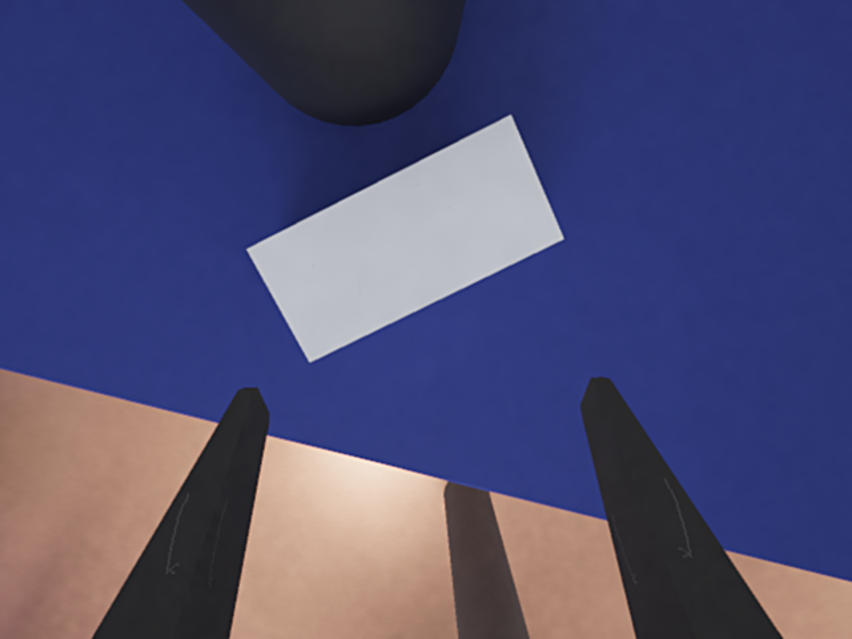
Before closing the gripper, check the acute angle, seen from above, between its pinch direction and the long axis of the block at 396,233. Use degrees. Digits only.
25
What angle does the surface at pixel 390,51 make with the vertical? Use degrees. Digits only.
0
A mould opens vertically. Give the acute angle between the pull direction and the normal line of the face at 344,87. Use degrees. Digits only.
90
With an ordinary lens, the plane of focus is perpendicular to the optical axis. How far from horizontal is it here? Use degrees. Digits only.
11
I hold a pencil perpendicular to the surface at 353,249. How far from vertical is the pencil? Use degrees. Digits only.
0
